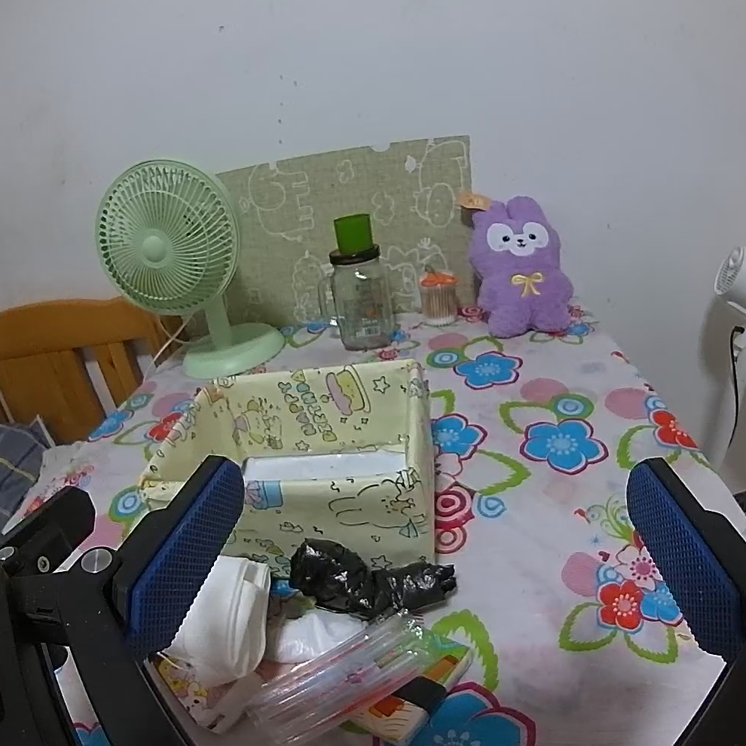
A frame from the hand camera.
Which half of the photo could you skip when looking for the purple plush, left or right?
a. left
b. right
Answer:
a
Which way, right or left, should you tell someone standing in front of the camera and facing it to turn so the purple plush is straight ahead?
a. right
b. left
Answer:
b
